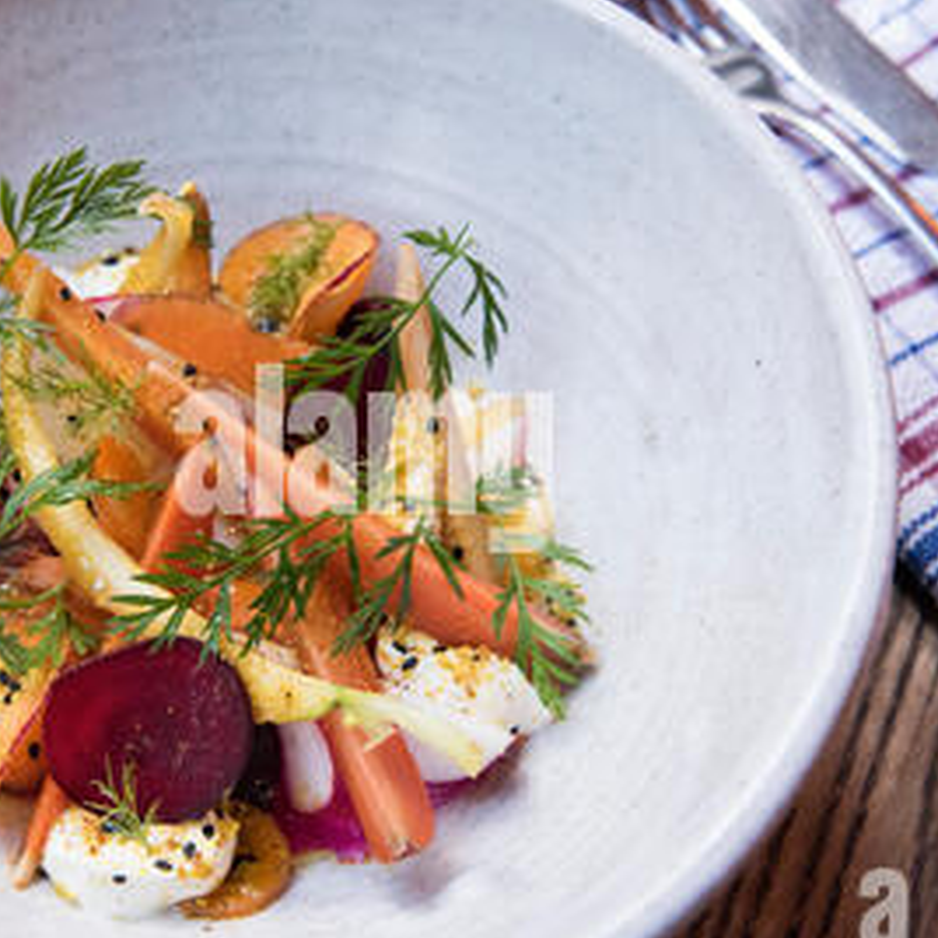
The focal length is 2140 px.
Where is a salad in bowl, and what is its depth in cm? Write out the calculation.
Position in the image: (215, 544)
Opposite edges: (61, 159), (348, 859)
Span in pixels = sqrt((348 - 61)^2 + (859 - 159)^2) = 757 px
Physical span: about 14.0 cm
Distance = focal length * physical span / span in pixels = 2140 * 14.0 / 757 = 39.6 cm
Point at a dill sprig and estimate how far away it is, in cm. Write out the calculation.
Position in the image: (281, 582)
Opposite edges: (113, 621), (453, 558)
Span in pixels = sqrt((453 - 113)^2 + (621 - 558)^2) = 346 px
Physical span: about 6.2 cm
Distance = focal length * physical span / span in pixels = 2140 * 6.2 / 346 = 38.3 cm
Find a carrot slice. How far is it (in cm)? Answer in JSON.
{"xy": [236, 432], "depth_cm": 40.2}
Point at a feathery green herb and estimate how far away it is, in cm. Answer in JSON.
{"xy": [29, 229], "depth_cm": 43.6}
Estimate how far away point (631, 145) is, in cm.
41.6
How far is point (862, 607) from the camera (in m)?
0.353
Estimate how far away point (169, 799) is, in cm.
37.9
